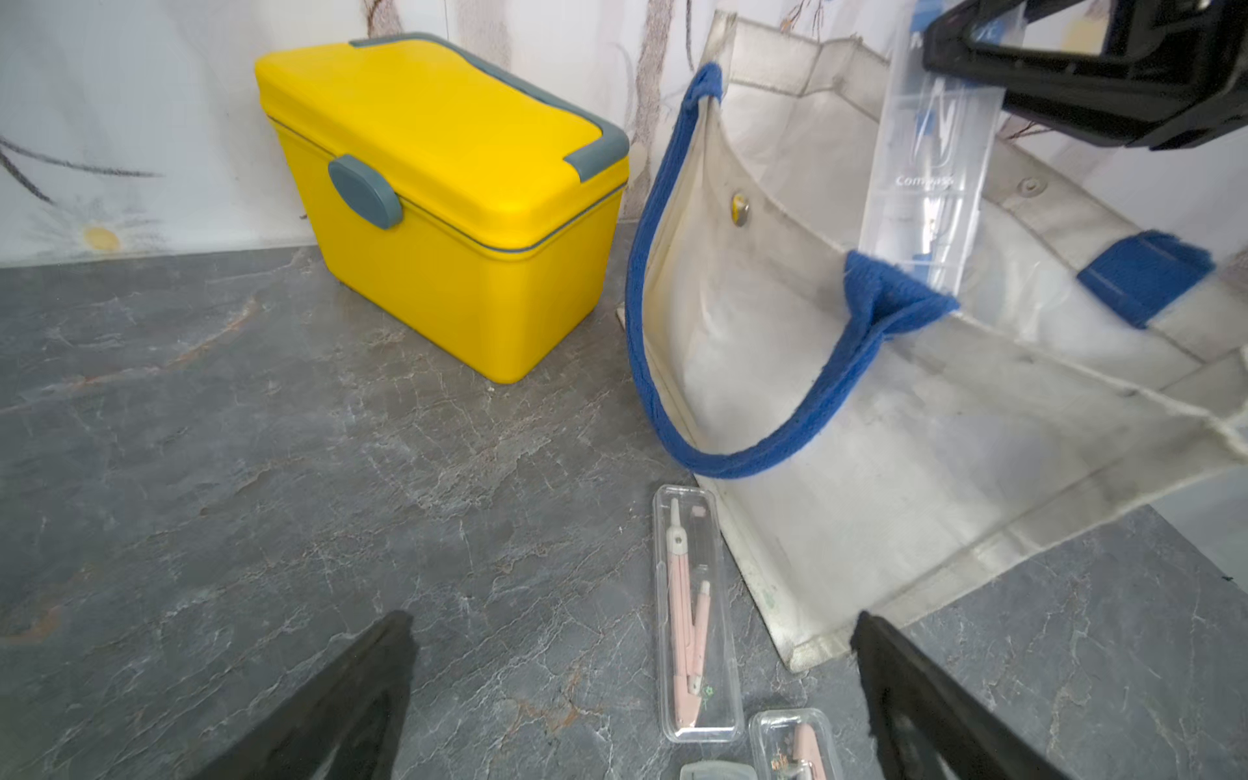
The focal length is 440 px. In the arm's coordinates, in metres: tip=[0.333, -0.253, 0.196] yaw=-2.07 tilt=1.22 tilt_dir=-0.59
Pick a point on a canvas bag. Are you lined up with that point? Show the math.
Canvas bag: at (877, 485)
Spot straight below the gripper: (550, 733)
Offset right in the image ≈ 0.120 m
Offset up in the image ≈ 0.071 m
Image right, in the arm's axes = (cos(yaw), sin(yaw)) = (cos(-2.07), sin(-2.07)) = (-0.479, -0.878)
Image up, in the arm's axes = (-sin(yaw), cos(yaw)) = (0.878, -0.479)
Move = offset right · image right + offset up · image up = 0.120 · (-0.479, -0.878) + 0.071 · (0.878, -0.479) = (0.005, -0.139) m
Target = tip + move = (0.333, -0.253) + (0.005, -0.139) = (0.338, -0.392) m
Length of the move = √(0.005² + (-0.139)²) = 0.139 m
Lined up (within 0.02 m)? 0.139 ≥ 0.02, so no
